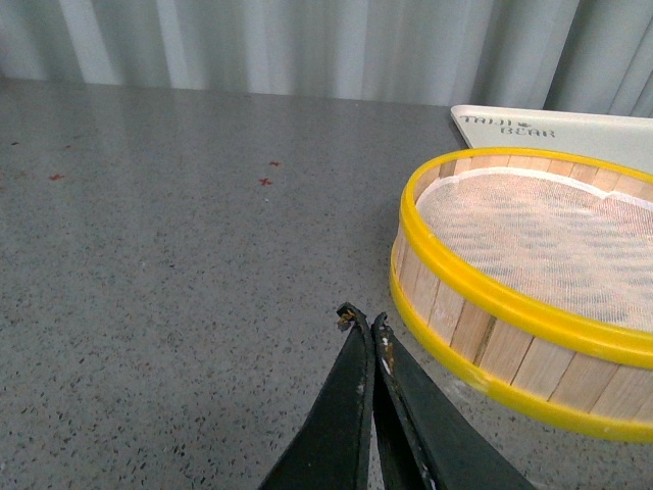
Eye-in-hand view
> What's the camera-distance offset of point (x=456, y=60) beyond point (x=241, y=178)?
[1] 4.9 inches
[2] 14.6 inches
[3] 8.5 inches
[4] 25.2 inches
3
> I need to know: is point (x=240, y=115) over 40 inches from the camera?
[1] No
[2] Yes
1
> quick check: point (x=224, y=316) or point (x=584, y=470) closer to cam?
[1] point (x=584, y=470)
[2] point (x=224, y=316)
1
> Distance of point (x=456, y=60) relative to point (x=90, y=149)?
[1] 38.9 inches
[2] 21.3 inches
2
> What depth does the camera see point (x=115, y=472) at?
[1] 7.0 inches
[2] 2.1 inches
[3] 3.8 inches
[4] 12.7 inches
1
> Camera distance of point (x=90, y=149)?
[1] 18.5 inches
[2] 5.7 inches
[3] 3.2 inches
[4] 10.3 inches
1
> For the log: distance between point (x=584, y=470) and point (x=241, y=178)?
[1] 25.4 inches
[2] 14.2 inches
2
